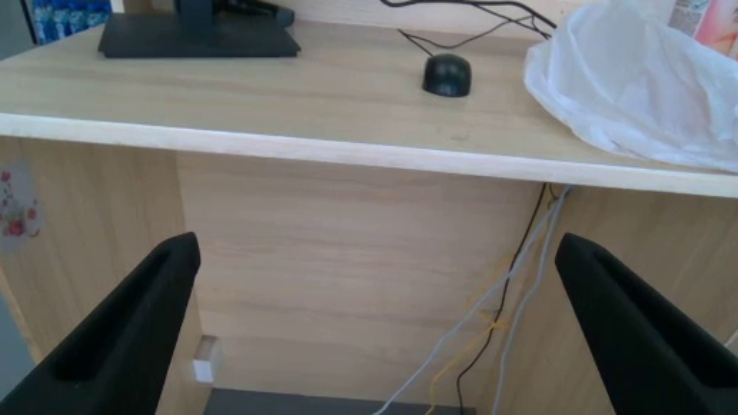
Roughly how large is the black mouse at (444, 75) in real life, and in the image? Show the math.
Physical size ≈ 5.1 cm
Endpoints: (424, 75), (471, 75)
Size in the image = 471 - 424 = 47 px
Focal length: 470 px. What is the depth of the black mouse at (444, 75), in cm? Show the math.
Distance from the camera = focal length × physical size / size in the image = 470 × 5.1 / 47 = 51.0 cm
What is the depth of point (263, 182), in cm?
93.6
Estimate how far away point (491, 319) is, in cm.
112.9
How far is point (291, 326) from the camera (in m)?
1.199
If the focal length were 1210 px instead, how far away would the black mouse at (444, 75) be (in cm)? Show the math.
Distance from the camera = focal length × physical size / size in the image = 1210 × 5.1 / 47 = 131.3 cm
